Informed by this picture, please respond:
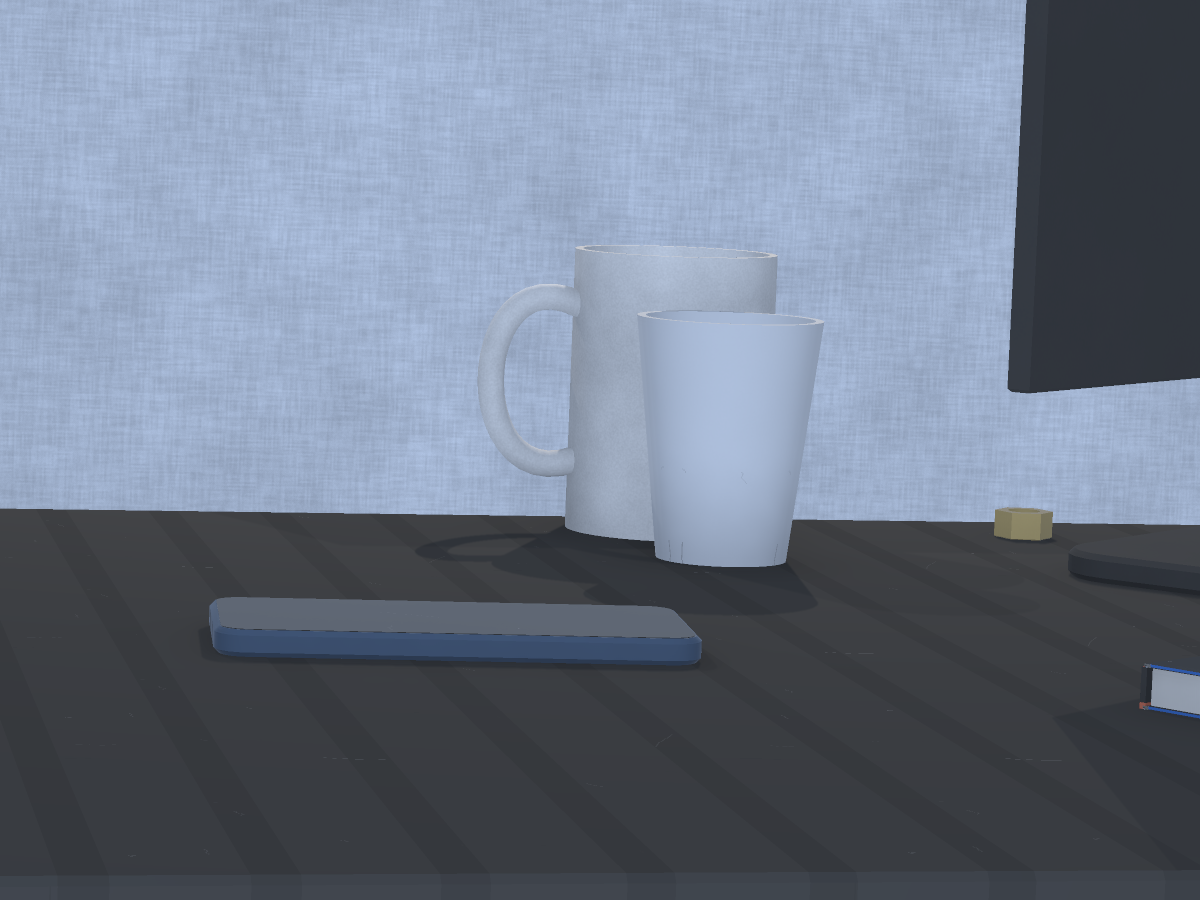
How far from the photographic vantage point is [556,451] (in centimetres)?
153.4

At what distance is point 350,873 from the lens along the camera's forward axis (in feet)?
2.95

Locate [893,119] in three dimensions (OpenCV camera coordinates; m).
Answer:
(0.139, -0.157, 1.941)

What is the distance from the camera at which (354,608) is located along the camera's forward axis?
1.25 metres

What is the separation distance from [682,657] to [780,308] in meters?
0.74

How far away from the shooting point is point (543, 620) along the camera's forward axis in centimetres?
124.0

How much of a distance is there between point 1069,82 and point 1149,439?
738 millimetres

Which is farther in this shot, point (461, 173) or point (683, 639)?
point (461, 173)

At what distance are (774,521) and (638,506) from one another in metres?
0.08

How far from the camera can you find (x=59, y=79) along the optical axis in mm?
1859

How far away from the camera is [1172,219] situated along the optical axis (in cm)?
132.5

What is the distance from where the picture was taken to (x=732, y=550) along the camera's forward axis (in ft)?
4.74

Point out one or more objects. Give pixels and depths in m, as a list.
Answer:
- cup [726,431]: 1.435 m

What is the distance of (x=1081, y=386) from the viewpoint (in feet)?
4.23

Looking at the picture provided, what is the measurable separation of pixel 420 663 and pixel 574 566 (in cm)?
23.6

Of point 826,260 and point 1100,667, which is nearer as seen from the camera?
point 1100,667

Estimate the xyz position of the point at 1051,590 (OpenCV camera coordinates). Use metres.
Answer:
(0.157, 0.049, 1.417)

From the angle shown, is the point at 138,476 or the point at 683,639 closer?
the point at 683,639
